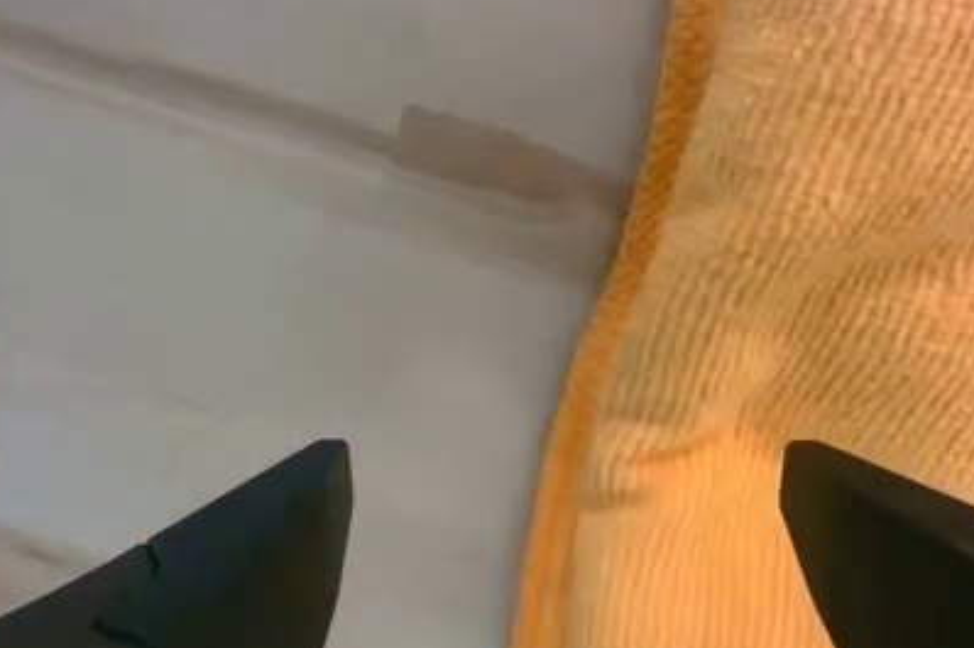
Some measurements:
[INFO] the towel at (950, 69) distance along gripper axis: 0.02m.
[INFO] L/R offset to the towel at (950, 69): 0.05m to the right.
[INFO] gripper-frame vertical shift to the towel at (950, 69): 0.05m up.
